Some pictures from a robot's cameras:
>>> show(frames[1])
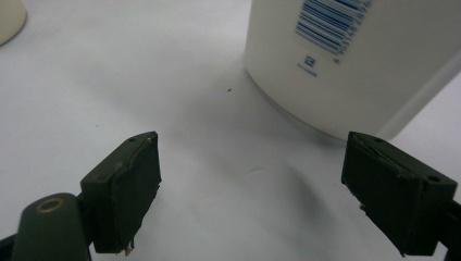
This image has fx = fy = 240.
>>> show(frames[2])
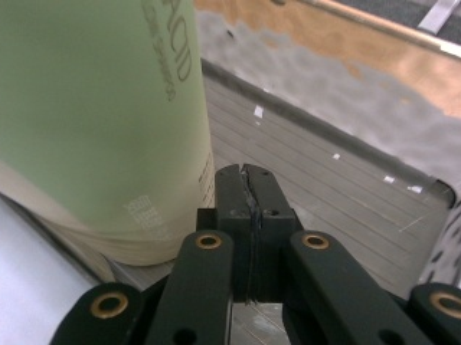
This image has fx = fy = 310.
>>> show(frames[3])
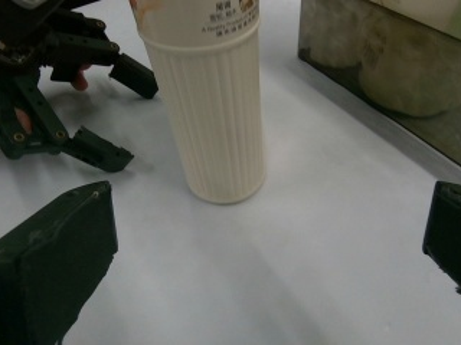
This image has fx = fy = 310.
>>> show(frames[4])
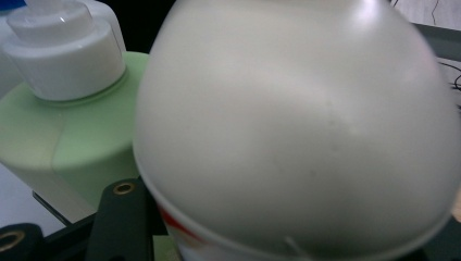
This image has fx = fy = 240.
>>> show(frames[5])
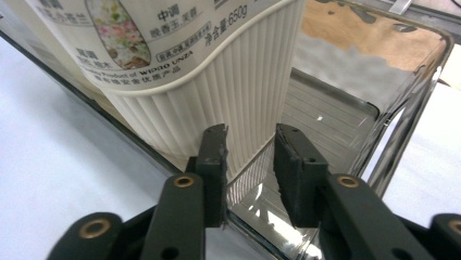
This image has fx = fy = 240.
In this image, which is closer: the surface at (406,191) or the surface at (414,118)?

The surface at (414,118).

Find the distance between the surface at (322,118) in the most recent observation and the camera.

19.4 cm.

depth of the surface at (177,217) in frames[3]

20.7 cm.

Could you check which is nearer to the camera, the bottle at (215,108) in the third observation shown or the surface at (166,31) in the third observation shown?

The surface at (166,31) in the third observation shown.

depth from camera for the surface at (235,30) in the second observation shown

19.5 cm.

